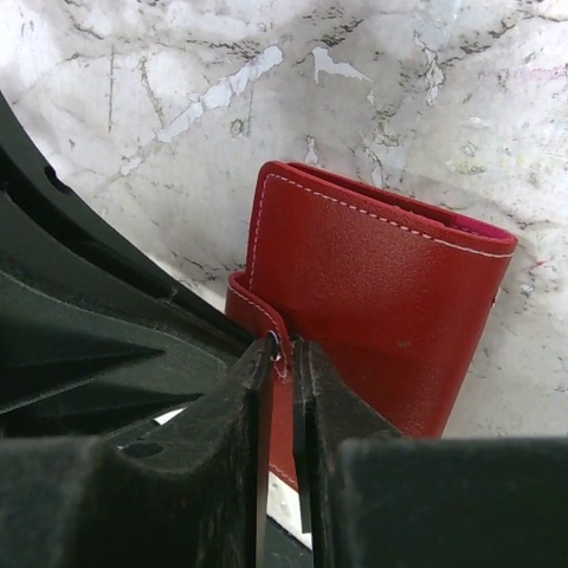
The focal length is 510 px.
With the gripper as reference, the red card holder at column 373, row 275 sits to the right.
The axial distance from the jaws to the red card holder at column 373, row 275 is 0.8 cm.
